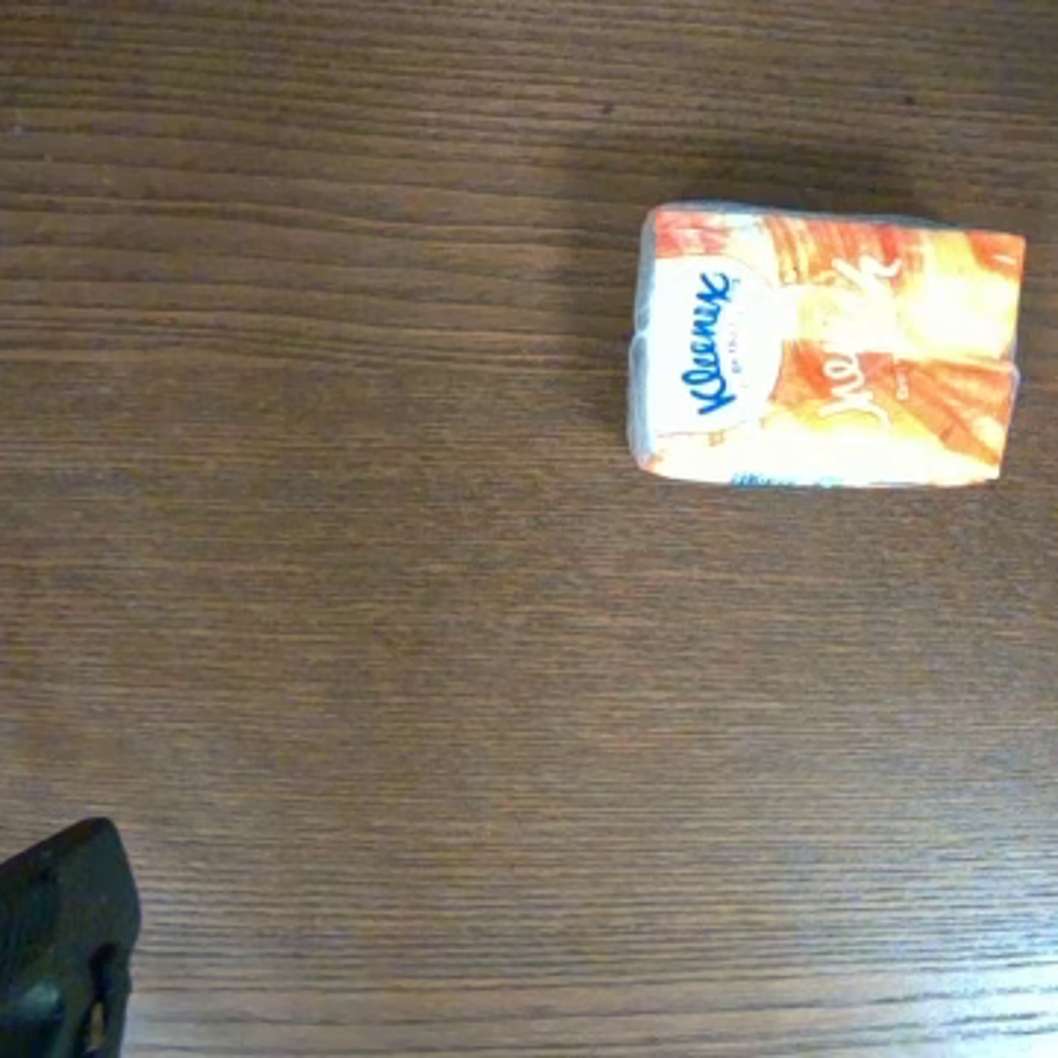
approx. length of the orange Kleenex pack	0.08 meters
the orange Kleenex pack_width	0.05 meters
